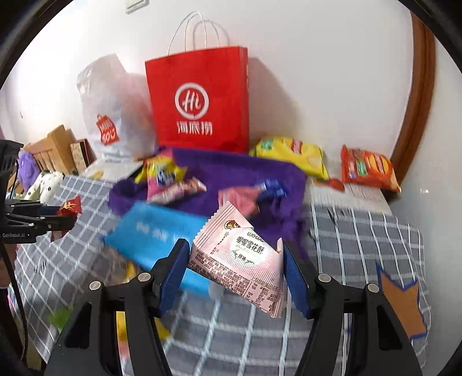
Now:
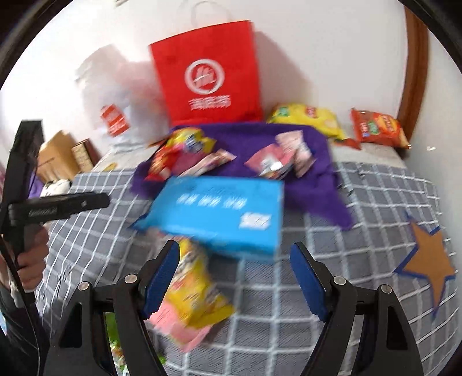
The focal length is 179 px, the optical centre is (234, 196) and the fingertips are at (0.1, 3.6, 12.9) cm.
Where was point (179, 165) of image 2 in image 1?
[151, 188]
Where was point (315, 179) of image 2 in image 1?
[279, 223]
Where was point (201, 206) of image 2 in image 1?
[154, 237]
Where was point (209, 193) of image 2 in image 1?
[163, 225]
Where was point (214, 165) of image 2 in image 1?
[183, 194]
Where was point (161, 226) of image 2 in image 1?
[118, 248]
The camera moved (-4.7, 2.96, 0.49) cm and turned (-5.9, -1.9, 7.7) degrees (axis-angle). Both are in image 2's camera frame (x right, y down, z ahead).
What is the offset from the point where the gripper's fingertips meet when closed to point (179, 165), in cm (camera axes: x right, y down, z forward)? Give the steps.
Same point in image 1: (151, 188)
Lens distortion: too large to triangulate
Estimated depth: about 29.1 cm
Right of the camera: about -9.4 cm
Down from the camera: about -5.3 cm
From the fingertips = (right, down, depth) - fingertips = (-9.4, -5.3, 29.1) - (0.1, 3.6, 12.9) = (-9.5, -8.9, 16.2) cm
Would the fingertips close on that exact spot? no
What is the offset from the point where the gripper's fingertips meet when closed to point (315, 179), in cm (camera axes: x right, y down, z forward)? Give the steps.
Same point in image 1: (279, 223)
Lens distortion: too large to triangulate
Estimated depth: about 26.2 cm
Right of the camera: about 12.8 cm
Down from the camera: about -2.7 cm
From the fingertips = (right, down, depth) - fingertips = (12.8, -2.7, 26.2) - (0.1, 3.6, 12.9) = (12.7, -6.3, 13.3) cm
Would the fingertips close on that exact spot? no
